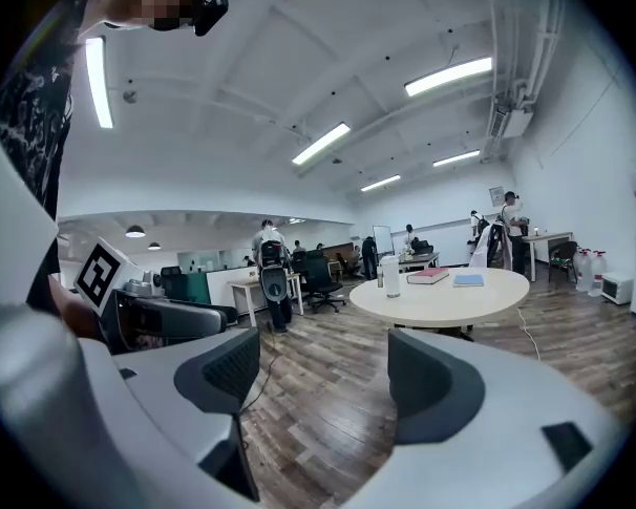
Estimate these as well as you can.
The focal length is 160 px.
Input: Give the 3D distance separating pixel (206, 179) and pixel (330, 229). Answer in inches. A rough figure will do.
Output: Roughly 176 inches in a straight line.
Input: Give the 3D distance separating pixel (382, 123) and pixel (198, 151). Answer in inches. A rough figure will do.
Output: Roughly 155 inches in a straight line.
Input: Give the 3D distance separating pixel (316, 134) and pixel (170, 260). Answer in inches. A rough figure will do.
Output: Roughly 192 inches in a straight line.
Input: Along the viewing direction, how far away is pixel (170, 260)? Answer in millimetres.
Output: Looks like 3376 millimetres.
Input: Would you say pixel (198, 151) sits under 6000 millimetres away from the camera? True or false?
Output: true
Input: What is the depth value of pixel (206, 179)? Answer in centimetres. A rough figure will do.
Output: It's 268 centimetres away.
